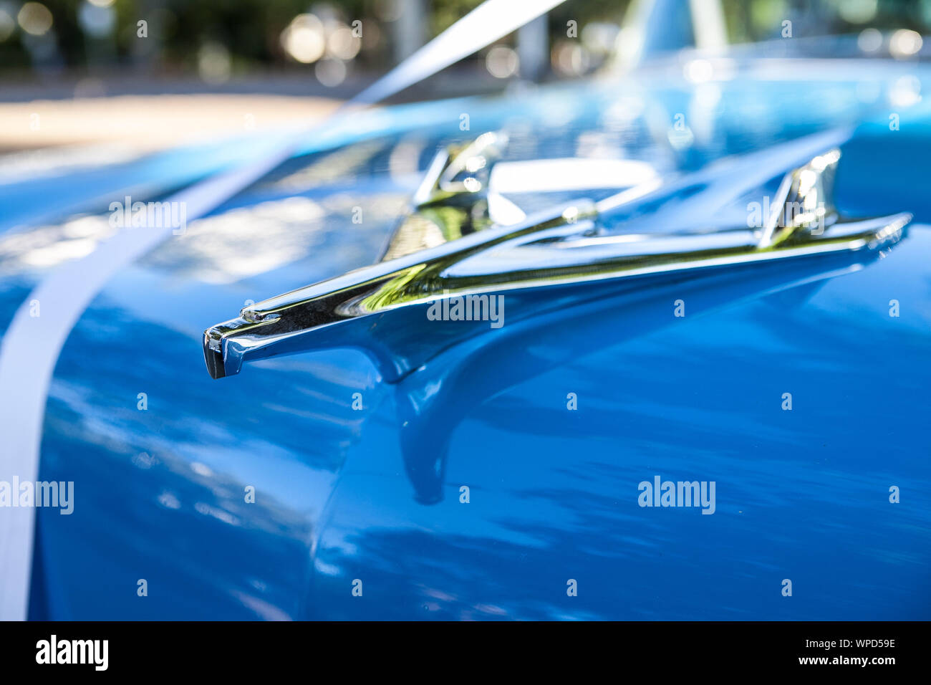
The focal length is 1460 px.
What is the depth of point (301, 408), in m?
0.669
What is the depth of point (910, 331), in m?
0.657
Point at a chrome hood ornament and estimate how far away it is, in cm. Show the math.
Pixel: (527, 263)
Endpoints: (208, 330), (907, 218)
Span in the image = sqrt((907 - 208)^2 + (330 - 218)^2) = 708 px
Actual span ≈ 33.0 cm
Distance from the camera = focal length * actual span / span in the image = 1460 * 33.0 / 708 = 68.1 cm
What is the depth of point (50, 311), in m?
0.766
